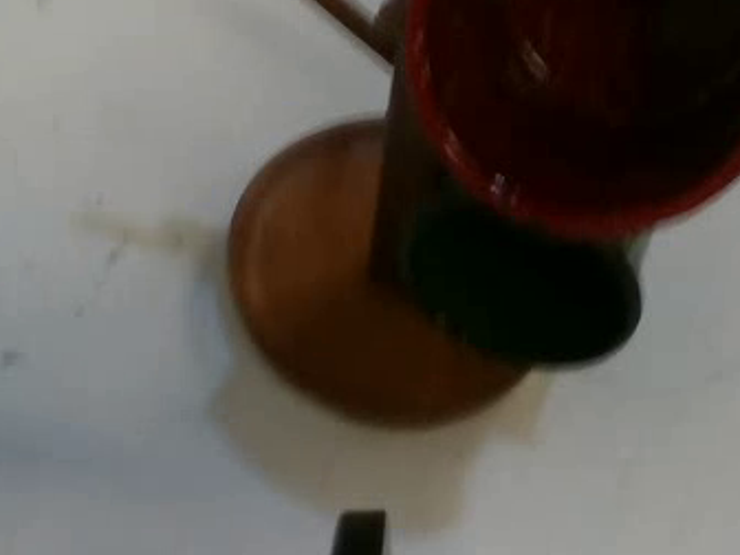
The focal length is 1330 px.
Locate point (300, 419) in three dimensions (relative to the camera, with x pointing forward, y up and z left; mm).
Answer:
(544, -58, 28)

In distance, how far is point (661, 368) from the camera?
1.844 feet

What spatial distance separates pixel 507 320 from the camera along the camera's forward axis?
0.480 m

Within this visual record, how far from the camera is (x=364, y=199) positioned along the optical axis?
1.885 feet

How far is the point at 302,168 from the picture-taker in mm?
578

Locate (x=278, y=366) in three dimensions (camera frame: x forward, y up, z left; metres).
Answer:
(0.541, -0.036, 0.037)

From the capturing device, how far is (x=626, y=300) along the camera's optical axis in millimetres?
436

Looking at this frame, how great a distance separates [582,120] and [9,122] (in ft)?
1.013

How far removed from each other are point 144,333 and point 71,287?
3.9 centimetres

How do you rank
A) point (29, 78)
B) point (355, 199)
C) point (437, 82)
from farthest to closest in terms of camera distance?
point (29, 78) > point (355, 199) > point (437, 82)

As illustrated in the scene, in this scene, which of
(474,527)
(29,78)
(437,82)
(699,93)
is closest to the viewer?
(437,82)

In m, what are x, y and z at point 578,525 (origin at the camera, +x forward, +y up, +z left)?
(0.523, -0.099, -0.083)

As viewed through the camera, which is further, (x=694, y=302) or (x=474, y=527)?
(x=694, y=302)

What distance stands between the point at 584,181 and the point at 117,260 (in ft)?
0.862

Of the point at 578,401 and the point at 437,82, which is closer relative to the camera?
the point at 437,82

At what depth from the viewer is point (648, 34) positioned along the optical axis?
0.396 metres

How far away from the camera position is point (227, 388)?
1.806 feet

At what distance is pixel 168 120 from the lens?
24.47 inches

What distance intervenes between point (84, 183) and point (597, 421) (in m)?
0.248

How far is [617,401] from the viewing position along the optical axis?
0.553m

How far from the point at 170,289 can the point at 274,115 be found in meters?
0.104

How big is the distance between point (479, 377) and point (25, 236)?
205 millimetres
